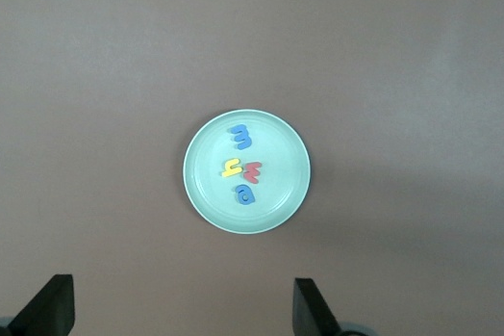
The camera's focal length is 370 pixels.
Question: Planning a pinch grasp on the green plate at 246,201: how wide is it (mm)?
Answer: Approximately 200 millimeters.

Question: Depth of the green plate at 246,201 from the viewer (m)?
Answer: Approximately 0.613 meters.

